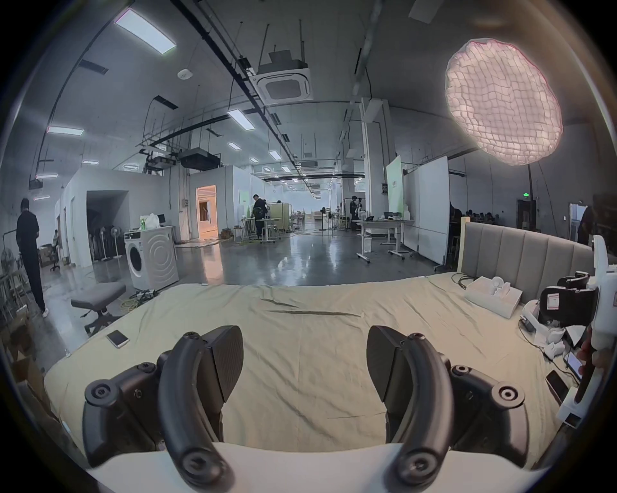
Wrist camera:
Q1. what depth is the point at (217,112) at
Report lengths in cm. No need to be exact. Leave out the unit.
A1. 389

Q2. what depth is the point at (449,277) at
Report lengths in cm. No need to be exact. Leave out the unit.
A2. 94

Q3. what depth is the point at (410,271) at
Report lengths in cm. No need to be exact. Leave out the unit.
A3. 253

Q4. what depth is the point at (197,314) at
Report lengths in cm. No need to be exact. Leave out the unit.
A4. 69

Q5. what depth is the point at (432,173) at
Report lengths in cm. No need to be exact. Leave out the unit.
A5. 256

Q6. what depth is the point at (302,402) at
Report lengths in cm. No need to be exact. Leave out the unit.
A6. 32

